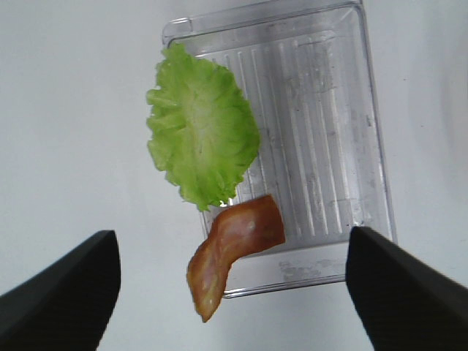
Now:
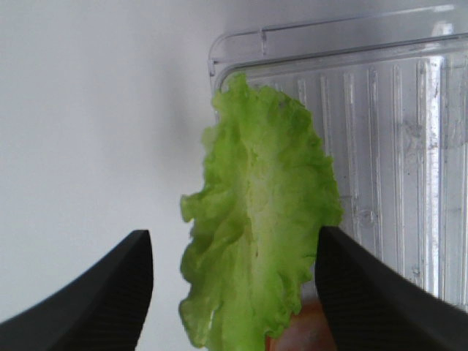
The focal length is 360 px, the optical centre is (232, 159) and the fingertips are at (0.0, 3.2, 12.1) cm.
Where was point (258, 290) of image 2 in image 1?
[202, 172]
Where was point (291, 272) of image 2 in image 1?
[227, 172]
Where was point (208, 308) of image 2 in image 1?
[164, 155]
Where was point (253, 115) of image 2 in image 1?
[194, 72]
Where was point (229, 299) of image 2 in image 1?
[177, 156]
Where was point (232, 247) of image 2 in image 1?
[179, 133]
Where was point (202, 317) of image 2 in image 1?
[161, 157]
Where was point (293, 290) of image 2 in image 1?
[229, 183]
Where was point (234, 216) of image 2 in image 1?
[180, 115]
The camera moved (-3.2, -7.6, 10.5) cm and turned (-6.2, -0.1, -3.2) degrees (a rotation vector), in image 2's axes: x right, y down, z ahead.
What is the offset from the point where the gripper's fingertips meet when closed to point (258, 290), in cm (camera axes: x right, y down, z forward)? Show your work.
Same point in image 1: (202, 172)
Lens distortion: small
Corrected for the turn = (202, 172) rotated by (6.2, 0.1, 3.2) degrees = (203, 131)
Disparity in y = 131 − 290 = -159 px
Pixels from centre = 131 − 159 = -28 px
Depth = (focal length × move down − pixels from centre × move ahead) / disparity = (360 × (-7.6) − (-28) × 10.5) / (-159) = (-2736 − (-294)) / (-159) = -2442 / (-159) = 15.4 cm
Right of the camera = (x − centre x) × depth / focal length = (258 − 232) × 15.4 / 360 = 1.1 cm
Down from the camera = (y − centre y) × depth / focal length = (290 − 159) × 15.4 / 360 = 5.6 cm
From the fingertips = (right, down, depth) − fingertips = (1.1, 5.6, 15.4) − (0.0, 3.2, 12.1) = (1.1, 2.4, 3.3) cm
If I closed now, would that point be between the fingertips? no
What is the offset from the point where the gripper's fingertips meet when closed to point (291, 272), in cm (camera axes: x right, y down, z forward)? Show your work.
Same point in image 1: (227, 172)
Lens distortion: small
Corrected for the turn = (227, 172) rotated by (6.2, 0.1, 3.2) degrees = (228, 133)
Disparity in y = 133 − 272 = -139 px
Pixels from centre = 133 − 159 = -26 px
Depth = (focal length × move down − pixels from centre × move ahead) / disparity = (360 × (-7.6) − (-26) × 10.5) / (-139) = (-2736 − (-273)) / (-139) = -2463 / (-139) = 17.7 cm
Right of the camera = (x − centre x) × depth / focal length = (291 − 232) × 17.7 / 360 = 2.9 cm
Down from the camera = (y − centre y) × depth / focal length = (272 − 159) × 17.7 / 360 = 5.6 cm
From the fingertips = (right, down, depth) − fingertips = (2.9, 5.6, 17.7) − (0.0, 3.2, 12.1) = (2.9, 2.4, 5.6) cm
If I closed now, would that point be between the fingertips? no
